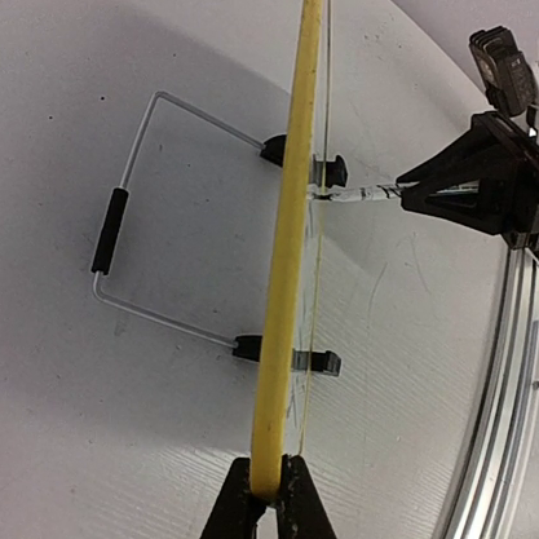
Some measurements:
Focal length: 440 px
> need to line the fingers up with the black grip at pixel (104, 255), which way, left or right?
The answer is left.
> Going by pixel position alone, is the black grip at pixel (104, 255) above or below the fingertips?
In the 2D image, the black grip at pixel (104, 255) is above the fingertips.
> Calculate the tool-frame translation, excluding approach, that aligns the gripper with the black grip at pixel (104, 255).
Move the gripper 103 millimeters to the left and 26 millimeters down.
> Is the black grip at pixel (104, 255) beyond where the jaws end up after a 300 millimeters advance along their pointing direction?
Nope
